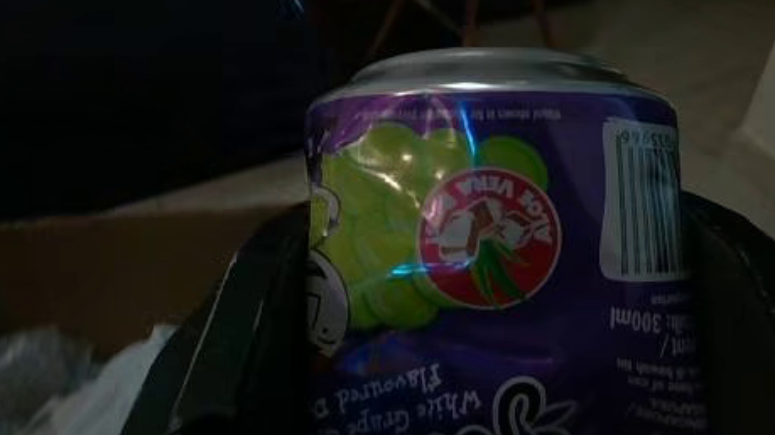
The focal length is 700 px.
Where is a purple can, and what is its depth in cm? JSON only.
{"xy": [509, 380], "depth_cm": 7.9}
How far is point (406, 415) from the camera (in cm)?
7.9
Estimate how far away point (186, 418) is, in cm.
6.4
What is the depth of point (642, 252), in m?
0.085
